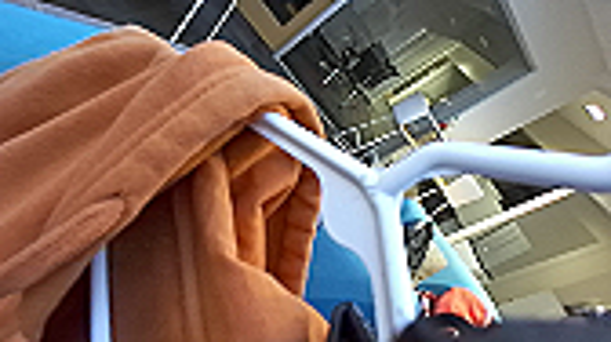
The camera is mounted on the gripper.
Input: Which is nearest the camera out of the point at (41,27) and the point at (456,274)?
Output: Comparing the point at (41,27) and the point at (456,274), the smaller distance from the camera belongs to the point at (41,27).
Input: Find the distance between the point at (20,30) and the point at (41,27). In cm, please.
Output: The actual distance between the point at (20,30) and the point at (41,27) is close to 2.6 cm.
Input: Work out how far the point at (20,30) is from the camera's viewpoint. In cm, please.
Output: In this image, the depth of the point at (20,30) is roughly 39.8 cm.
